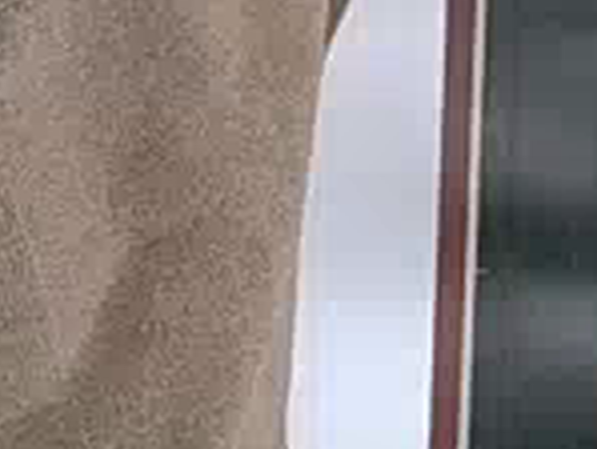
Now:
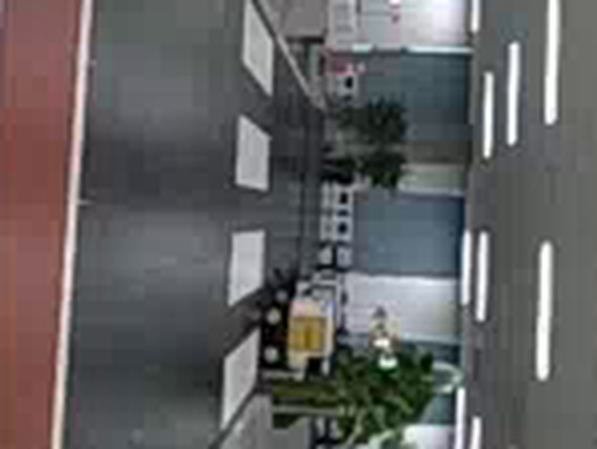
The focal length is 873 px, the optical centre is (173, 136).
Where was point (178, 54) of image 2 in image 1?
[579, 110]
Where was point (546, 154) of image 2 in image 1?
out of view
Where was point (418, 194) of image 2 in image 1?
out of view
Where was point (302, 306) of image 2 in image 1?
out of view
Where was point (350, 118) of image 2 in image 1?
out of view
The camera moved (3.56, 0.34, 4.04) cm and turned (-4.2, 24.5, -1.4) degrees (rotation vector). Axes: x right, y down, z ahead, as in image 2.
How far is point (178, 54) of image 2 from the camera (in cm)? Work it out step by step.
In image 1: (579, 110)
Lens distortion: small
With the camera's turn undone = (579, 110) rotated by (4.2, -24.5, 1.4) degrees = (182, 55)
Parallax in x = 182 - 178 = 4 px, too small to triangulate
Depth by eye ≈ 474.1 cm
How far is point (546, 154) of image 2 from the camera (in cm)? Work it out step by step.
In image 1: out of view, so can't triangulate
Depth by eye ≈ 841.1 cm
